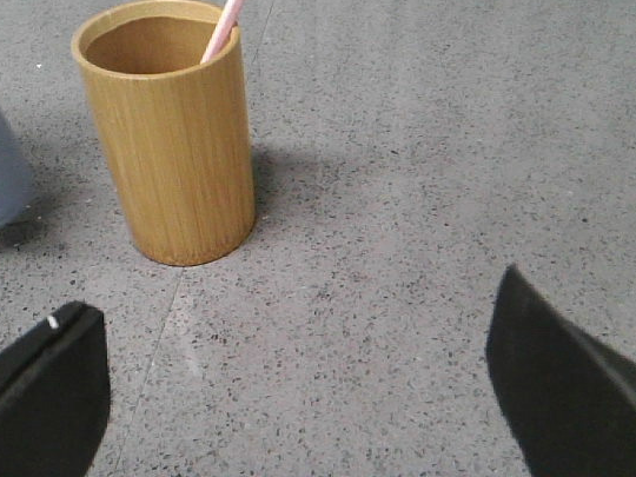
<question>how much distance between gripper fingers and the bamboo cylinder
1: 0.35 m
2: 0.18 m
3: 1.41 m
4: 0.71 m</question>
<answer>2</answer>
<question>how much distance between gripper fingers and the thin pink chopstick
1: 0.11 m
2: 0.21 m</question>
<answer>2</answer>
